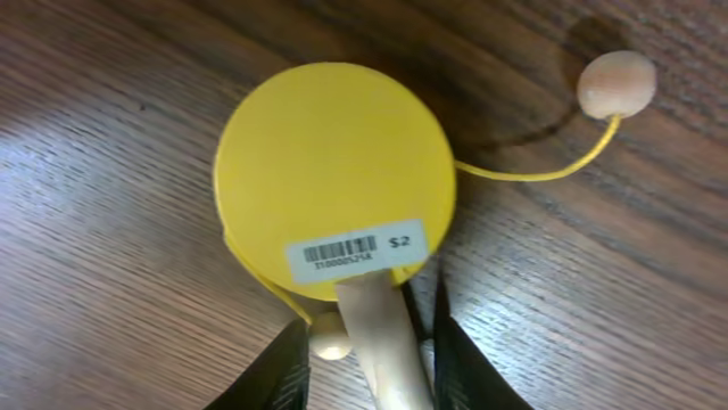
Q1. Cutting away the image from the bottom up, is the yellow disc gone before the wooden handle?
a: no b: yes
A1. a

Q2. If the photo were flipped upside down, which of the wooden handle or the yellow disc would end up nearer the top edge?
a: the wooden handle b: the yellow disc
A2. a

